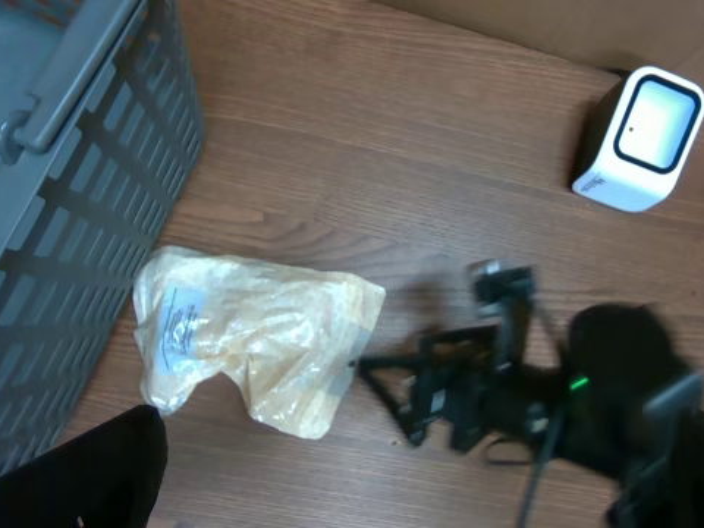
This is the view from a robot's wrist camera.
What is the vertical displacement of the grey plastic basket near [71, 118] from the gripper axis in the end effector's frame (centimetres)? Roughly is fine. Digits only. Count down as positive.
-4
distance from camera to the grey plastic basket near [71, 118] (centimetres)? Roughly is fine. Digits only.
19
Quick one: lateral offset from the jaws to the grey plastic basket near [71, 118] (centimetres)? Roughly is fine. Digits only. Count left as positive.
14
